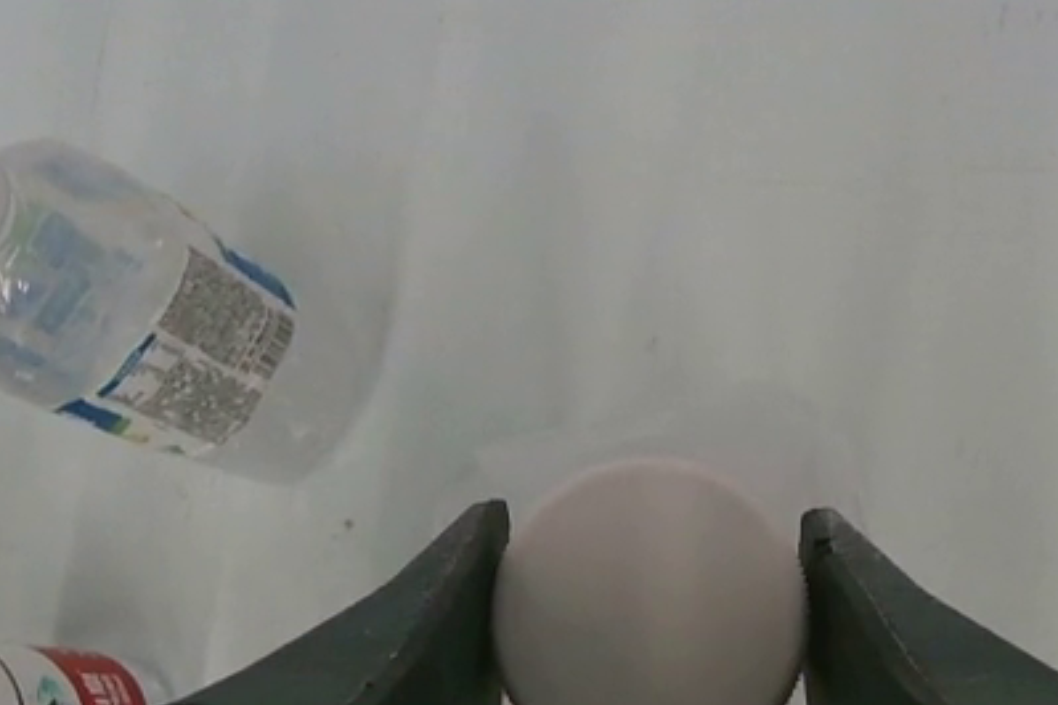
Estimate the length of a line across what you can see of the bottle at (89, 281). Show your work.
True size ~ 6.3 cm
Edge pixels: (26, 399), (142, 185)
Apparent size = sqrt((142 - 26)**2 + (399 - 185)**2) = 243 px
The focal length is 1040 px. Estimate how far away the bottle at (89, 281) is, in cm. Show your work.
Distance = focal length * true size / apparent size = 1040 * 6.3 / 243 = 27.0 cm
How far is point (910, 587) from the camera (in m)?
0.108
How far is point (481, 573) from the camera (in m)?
0.121
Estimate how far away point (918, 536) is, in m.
0.367
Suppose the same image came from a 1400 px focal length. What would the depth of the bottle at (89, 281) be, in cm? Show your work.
Distance = focal length * true size / apparent size = 1400 * 6.3 / 243 = 36.3 cm
